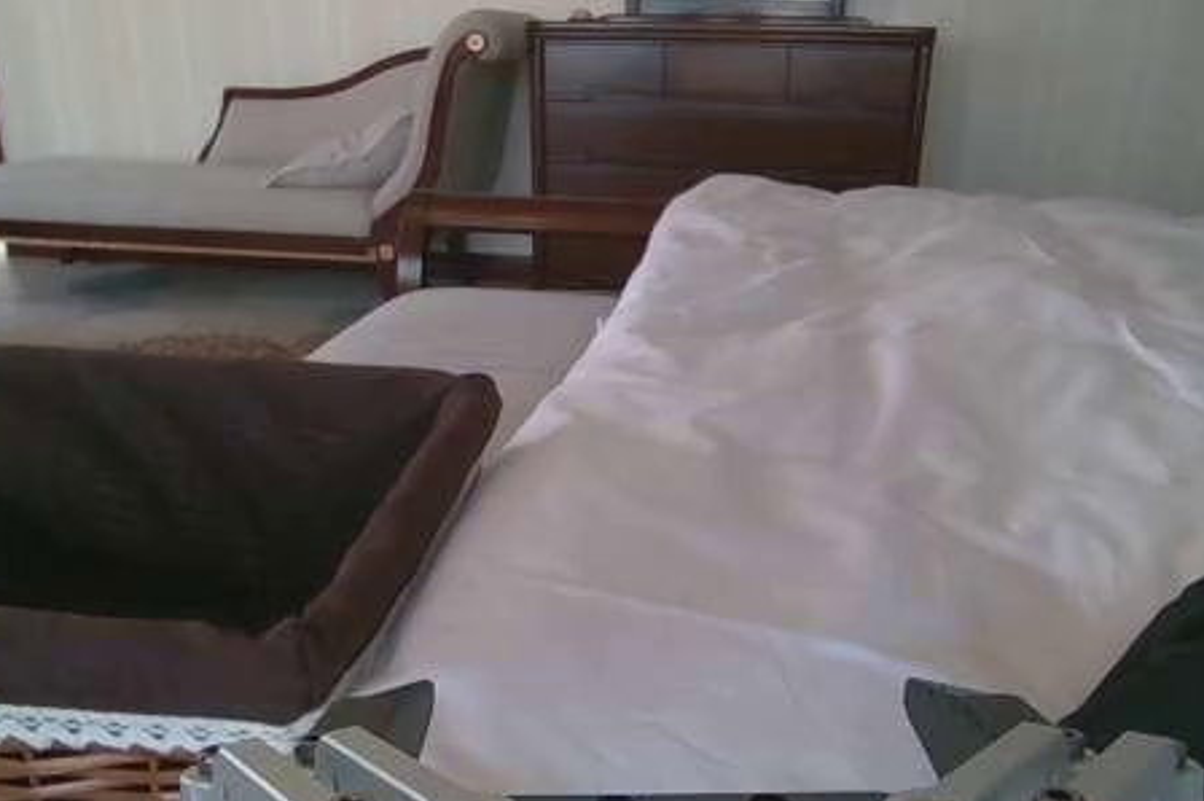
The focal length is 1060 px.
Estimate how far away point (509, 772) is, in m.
0.335
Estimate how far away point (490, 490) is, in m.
0.529
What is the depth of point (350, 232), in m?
2.921
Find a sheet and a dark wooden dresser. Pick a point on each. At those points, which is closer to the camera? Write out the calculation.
Sheet: pixel (874, 439), depth ~ 65.3 cm
Dark wooden dresser: pixel (649, 108), depth ~ 299.9 cm
Compare the depths: 65.3 < 299.9
Closer to the camera: sheet
